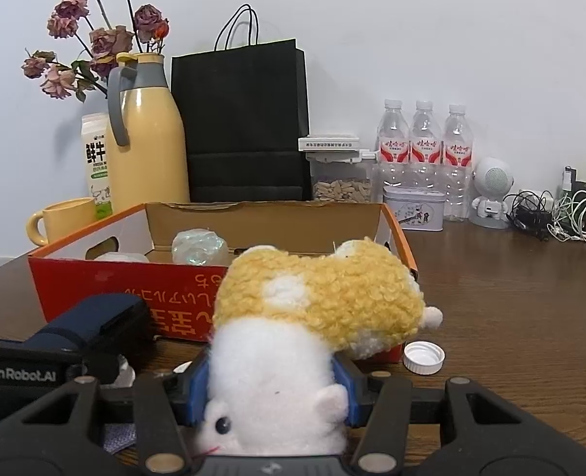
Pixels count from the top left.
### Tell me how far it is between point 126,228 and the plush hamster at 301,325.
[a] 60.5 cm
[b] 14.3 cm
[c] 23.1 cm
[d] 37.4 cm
[d]

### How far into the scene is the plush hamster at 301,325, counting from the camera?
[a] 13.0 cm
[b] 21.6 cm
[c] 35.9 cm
[a]

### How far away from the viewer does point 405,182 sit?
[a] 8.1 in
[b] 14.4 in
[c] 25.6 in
[c]

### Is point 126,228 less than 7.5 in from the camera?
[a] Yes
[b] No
[b]

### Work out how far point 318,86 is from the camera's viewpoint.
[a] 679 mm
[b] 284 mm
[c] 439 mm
[a]

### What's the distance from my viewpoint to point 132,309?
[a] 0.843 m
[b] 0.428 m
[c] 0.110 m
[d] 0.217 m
[d]

